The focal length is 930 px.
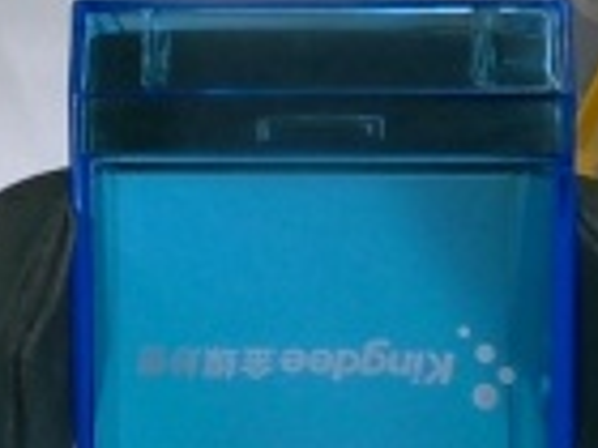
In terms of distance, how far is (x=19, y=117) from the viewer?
396mm

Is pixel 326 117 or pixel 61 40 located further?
pixel 61 40

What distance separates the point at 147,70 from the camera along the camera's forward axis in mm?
78

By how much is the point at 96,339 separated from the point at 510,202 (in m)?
0.039

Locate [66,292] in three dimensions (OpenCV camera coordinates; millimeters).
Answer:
(-21, 6, 81)

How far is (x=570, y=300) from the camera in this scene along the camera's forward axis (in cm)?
8.6

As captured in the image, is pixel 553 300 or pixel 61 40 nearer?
pixel 553 300

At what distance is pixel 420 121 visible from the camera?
83mm

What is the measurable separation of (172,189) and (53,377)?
0.019 meters

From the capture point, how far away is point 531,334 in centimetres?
8.5

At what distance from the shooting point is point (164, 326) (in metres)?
0.083

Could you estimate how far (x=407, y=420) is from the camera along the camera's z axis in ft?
0.275

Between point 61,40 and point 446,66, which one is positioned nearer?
point 446,66

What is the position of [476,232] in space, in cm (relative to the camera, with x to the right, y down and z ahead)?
(1.6, 0.1, 8.5)

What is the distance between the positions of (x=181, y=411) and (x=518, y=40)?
44 mm

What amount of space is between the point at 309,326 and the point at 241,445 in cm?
1.2

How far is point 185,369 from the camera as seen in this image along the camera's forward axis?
8.3 centimetres

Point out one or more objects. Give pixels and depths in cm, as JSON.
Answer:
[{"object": "blue box", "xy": [318, 292], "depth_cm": 8.4}]
